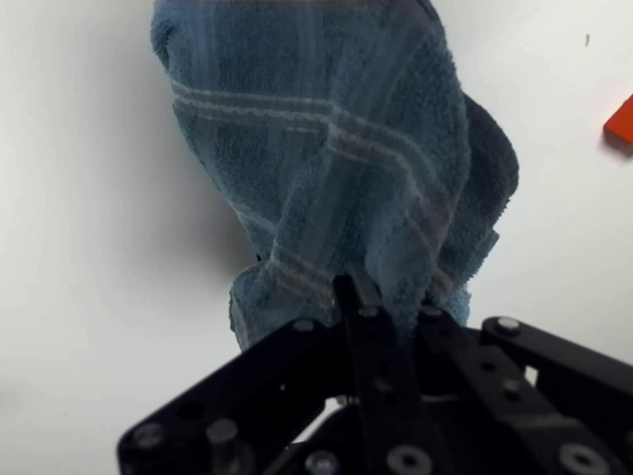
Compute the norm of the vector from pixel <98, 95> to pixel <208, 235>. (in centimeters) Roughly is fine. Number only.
16
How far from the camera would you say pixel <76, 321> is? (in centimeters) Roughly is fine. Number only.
47
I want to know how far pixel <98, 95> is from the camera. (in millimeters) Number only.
332
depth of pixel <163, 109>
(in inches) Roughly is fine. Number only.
14
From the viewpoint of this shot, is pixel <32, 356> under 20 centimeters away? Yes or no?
No
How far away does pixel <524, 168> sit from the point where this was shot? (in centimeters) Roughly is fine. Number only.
46
